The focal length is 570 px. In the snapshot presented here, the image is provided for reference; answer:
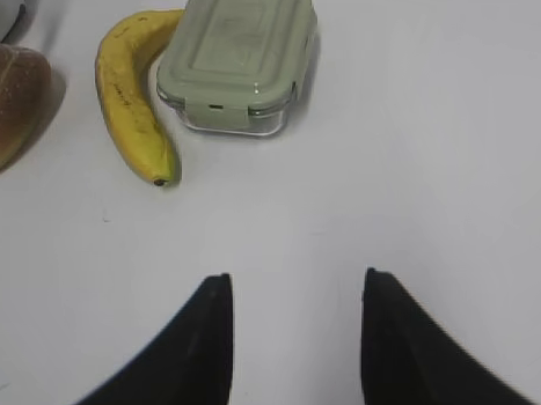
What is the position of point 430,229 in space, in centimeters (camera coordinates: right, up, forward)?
(11.1, -1.9, 38.8)

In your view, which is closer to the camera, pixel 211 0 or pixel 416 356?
pixel 416 356

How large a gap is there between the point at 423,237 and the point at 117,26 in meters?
0.291

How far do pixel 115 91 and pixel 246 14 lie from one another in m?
0.114

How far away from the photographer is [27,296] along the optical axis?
37.5 cm

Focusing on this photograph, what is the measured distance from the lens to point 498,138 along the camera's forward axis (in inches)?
16.98

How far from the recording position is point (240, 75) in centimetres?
39.9

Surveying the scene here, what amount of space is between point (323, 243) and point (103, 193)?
16.4 centimetres

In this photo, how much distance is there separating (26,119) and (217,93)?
0.481 ft

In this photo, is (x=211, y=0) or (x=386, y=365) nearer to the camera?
(x=386, y=365)

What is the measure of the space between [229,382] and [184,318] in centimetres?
2.5

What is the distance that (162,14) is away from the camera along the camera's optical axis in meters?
0.476

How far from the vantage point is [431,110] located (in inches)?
17.75

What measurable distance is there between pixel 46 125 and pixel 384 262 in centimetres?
28.3

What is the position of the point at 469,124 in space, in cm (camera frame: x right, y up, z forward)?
(15.7, 6.2, 44.0)

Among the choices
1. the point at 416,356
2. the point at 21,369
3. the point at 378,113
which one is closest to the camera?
the point at 416,356

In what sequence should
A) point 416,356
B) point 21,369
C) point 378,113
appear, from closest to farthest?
point 416,356, point 21,369, point 378,113

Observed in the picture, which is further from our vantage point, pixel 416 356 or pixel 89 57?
pixel 89 57

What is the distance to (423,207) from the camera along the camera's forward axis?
398 millimetres

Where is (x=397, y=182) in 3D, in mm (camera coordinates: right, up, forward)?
(94, 15, 412)

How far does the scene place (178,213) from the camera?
1.332 ft

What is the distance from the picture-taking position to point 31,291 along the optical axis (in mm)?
377

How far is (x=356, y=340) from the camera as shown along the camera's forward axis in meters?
0.346
